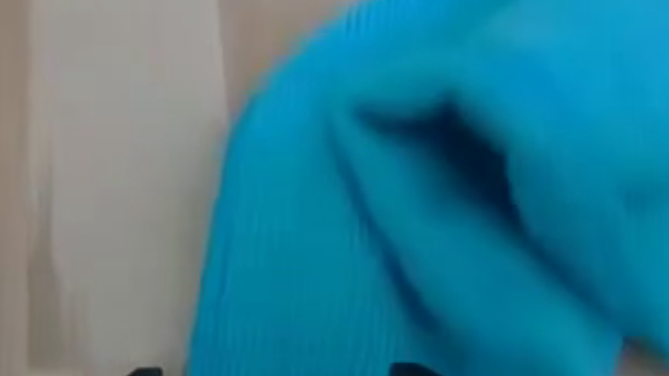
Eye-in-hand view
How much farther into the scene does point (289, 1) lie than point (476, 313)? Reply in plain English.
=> Roughly 0.040 metres farther from the camera.
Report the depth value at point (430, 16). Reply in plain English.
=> Close to 0.165 metres.
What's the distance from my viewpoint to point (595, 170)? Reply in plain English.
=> Maybe 0.140 metres.
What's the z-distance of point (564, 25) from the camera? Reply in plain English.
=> Maybe 0.152 metres.
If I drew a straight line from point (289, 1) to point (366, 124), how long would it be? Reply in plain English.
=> About 0.053 metres apart.
